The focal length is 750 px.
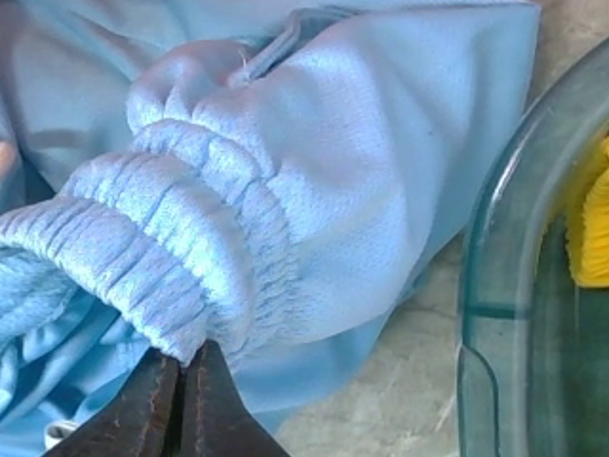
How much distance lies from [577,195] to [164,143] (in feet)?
0.40

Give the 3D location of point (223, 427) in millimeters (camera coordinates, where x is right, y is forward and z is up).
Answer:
(-10, 95, -26)

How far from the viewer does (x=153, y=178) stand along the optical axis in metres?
0.16

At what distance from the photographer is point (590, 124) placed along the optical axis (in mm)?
195

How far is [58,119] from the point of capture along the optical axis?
0.28 m

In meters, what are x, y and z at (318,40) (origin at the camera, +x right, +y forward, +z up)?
(0.004, 0.225, 0.055)

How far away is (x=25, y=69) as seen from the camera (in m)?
0.29

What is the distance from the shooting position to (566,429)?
27.8 cm

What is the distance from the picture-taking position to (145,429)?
0.09 m

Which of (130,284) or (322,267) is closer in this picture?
(130,284)

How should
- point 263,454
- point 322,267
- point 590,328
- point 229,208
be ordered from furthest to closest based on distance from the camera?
1. point 590,328
2. point 322,267
3. point 229,208
4. point 263,454

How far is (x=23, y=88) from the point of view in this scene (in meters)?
0.28

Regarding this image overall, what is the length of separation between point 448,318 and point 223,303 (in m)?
0.15

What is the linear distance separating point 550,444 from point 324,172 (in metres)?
0.16

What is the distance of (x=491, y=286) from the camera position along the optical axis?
19.9 centimetres

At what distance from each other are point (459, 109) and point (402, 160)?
3.7 centimetres

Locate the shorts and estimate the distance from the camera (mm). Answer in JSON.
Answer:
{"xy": [217, 193], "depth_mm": 165}

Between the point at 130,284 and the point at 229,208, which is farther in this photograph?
the point at 229,208
